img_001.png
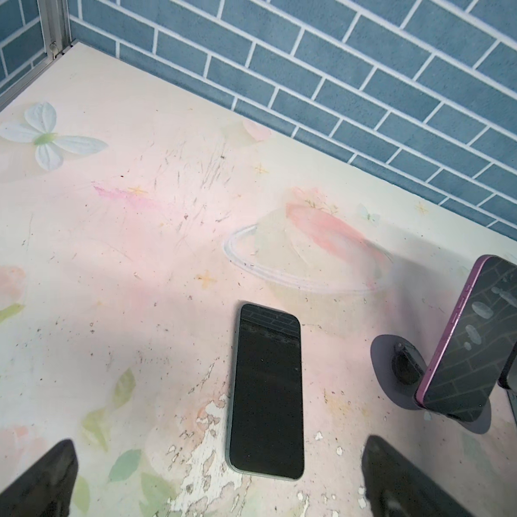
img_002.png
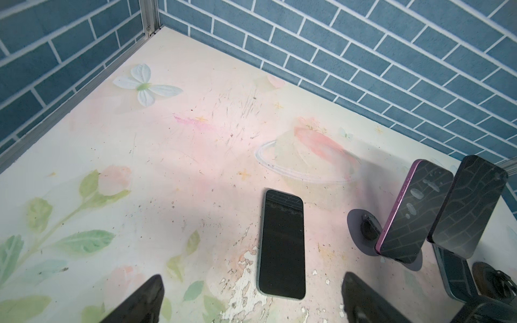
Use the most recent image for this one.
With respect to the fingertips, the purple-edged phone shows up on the right side of the frame.
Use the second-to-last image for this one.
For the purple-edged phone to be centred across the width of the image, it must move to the left.
